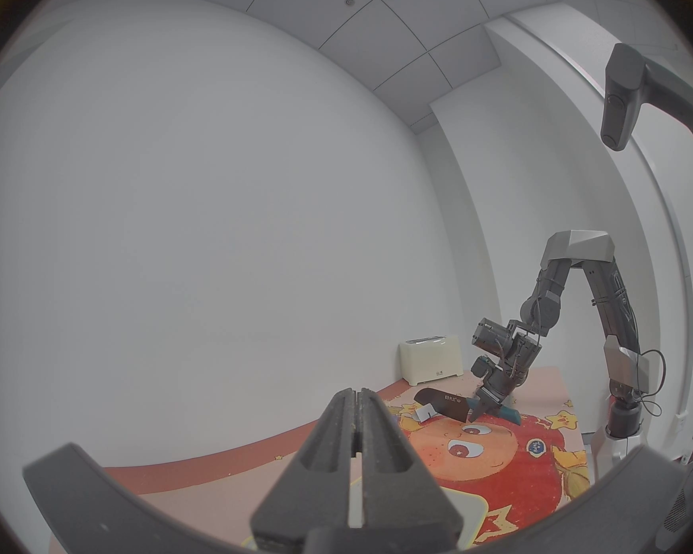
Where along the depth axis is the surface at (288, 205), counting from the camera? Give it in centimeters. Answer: 61.9 cm
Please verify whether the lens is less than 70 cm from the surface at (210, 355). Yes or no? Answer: Yes
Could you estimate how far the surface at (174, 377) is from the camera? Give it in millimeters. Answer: 316 mm
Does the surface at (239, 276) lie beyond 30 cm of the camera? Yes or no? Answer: Yes
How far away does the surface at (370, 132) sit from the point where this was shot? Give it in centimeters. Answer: 115.8 cm
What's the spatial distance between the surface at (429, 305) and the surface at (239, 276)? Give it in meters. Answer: 0.971 m
